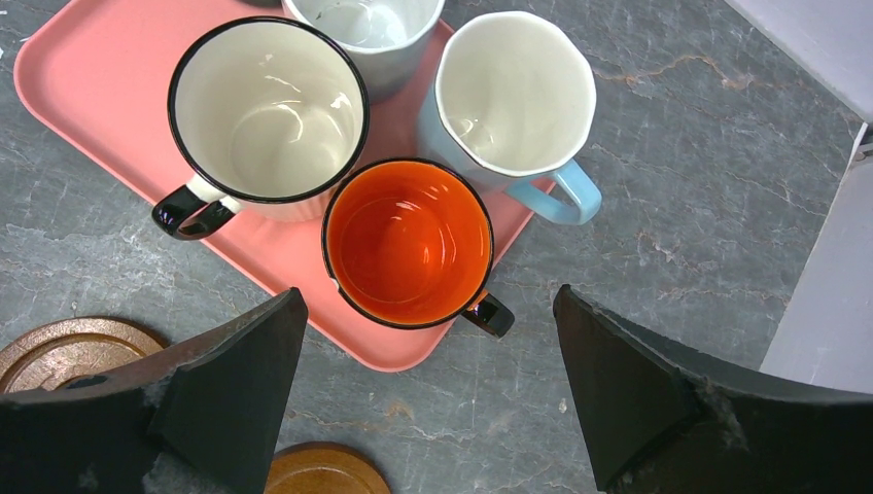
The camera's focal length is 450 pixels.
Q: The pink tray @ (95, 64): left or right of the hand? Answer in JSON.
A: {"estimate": "left"}
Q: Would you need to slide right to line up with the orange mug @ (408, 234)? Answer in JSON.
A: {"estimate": false}
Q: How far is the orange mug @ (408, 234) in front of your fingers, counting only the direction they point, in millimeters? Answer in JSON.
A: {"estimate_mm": 122}
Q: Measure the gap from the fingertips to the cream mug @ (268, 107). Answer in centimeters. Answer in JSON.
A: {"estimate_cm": 20.8}
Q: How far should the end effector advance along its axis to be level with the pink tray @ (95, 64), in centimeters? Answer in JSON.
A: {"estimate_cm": 18.1}
